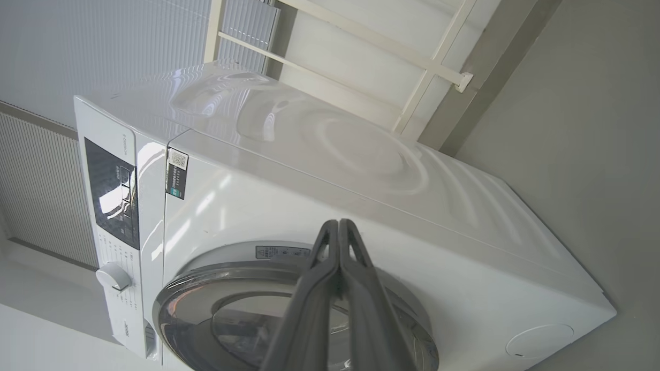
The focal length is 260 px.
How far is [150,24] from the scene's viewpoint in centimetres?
102.2

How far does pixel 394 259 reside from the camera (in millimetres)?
323

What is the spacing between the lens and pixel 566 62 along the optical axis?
2.173 ft

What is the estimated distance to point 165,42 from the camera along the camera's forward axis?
104.9 centimetres

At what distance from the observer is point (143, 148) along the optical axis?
290mm

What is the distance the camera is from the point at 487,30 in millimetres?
937

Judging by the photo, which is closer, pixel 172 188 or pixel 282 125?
pixel 172 188

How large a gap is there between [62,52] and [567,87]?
186.5 centimetres

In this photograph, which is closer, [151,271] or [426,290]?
[426,290]

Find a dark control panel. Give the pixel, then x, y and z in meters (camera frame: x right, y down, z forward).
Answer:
[116, 193], at (-0.280, 0.011, 0.340)

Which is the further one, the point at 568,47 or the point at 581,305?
the point at 568,47

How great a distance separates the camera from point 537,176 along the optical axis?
2.101ft

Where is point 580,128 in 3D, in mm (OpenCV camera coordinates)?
(561, -127, 570)

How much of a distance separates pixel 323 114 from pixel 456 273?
36.6 centimetres

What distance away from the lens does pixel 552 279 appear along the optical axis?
35.5cm

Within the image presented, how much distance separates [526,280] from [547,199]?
36.8 cm

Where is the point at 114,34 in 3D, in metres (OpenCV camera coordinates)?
(-0.892, -0.626, 1.048)

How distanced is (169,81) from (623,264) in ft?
2.585

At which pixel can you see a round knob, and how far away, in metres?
(114, 276), 0.424 metres
